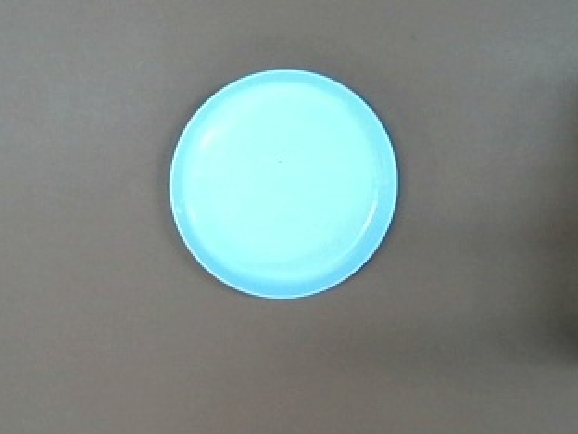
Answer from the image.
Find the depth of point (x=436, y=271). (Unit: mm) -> 631 mm
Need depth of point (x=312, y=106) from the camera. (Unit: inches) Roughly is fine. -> 24 in
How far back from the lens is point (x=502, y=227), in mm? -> 630 mm
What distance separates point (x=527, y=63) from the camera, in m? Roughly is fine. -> 0.62 m
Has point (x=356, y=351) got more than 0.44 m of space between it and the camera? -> Yep
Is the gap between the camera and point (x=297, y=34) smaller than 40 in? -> Yep
